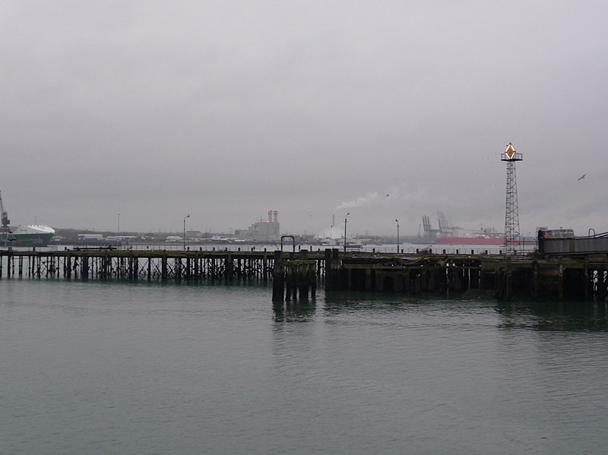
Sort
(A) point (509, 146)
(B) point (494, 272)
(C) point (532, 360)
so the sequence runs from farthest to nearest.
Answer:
(A) point (509, 146)
(B) point (494, 272)
(C) point (532, 360)

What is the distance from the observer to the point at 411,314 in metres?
50.2

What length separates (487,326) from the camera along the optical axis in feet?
145

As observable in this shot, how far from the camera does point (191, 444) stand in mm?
21703

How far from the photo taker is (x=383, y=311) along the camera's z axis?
51.9 metres

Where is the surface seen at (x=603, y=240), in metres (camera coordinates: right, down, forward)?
(27.06, 1.17, 58.56)

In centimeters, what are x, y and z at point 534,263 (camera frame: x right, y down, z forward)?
(1964, 304, 5509)

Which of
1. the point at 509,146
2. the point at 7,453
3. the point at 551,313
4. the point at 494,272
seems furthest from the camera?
the point at 509,146

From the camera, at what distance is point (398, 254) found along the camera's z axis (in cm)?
7962

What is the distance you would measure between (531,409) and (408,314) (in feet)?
79.4

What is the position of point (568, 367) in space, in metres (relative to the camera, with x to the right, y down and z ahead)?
(13.09, 6.91, 31.98)

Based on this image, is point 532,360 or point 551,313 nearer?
point 532,360

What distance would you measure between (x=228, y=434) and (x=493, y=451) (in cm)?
900

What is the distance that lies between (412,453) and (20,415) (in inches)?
579

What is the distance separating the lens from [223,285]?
78.4 meters

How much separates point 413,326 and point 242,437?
2387cm

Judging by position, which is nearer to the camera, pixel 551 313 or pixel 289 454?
pixel 289 454

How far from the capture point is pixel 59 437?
73.0 feet

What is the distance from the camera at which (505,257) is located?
67.1 meters

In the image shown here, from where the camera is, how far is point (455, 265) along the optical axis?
214 ft

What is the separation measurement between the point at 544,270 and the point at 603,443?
3638 centimetres

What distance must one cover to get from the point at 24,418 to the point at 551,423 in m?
19.6

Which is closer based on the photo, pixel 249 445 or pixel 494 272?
pixel 249 445
